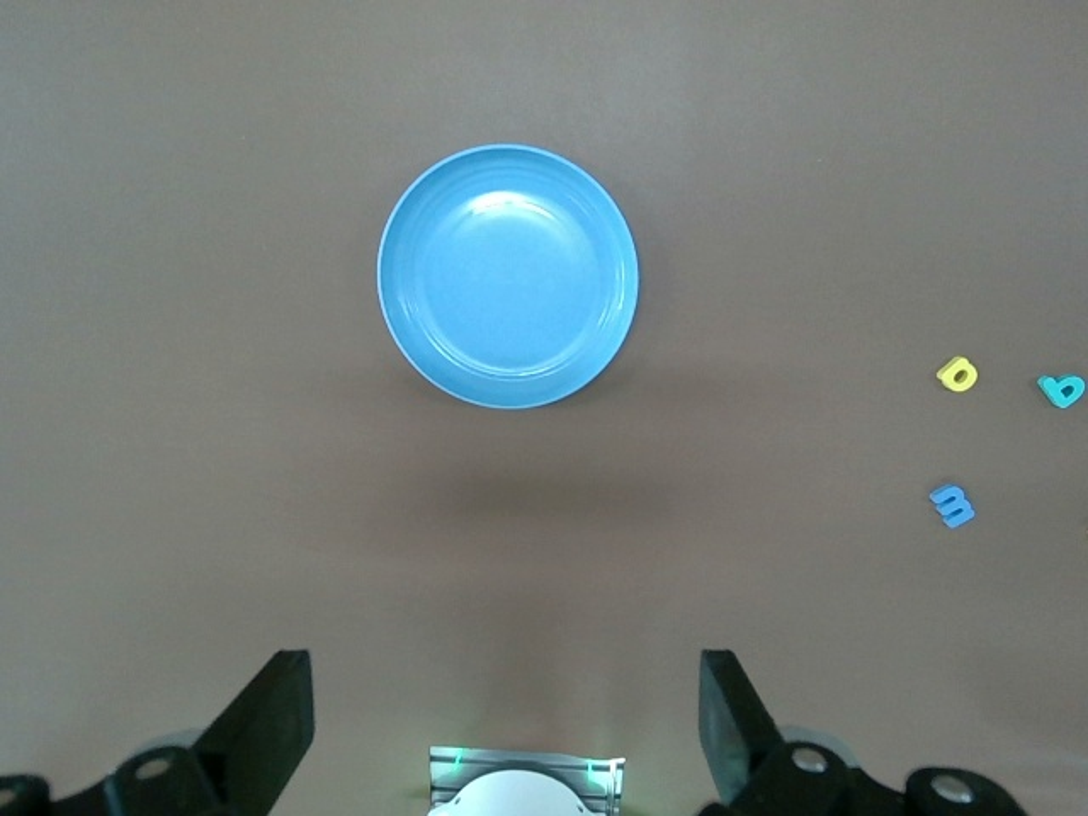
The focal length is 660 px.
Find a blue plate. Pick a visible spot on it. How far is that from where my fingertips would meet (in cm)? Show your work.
Where the fingertips would meet: pixel (507, 664), depth ~ 16.4 cm
Blue plate: pixel (507, 264), depth ~ 51.1 cm
Forward = object depth - fingertip depth = 51.1 - 16.4 = 34.7 cm
Right of the fingertips ~ -2.2 cm
Down from the fingertips ~ -17.9 cm
Total distance = sqrt(forward**2 + right**2 + down**2) = sqrt(34.7**2 + (-2.2)**2 + (-17.9)**2) = 39.1 cm
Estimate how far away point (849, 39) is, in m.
0.466
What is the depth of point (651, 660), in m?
0.614
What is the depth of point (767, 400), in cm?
54.2
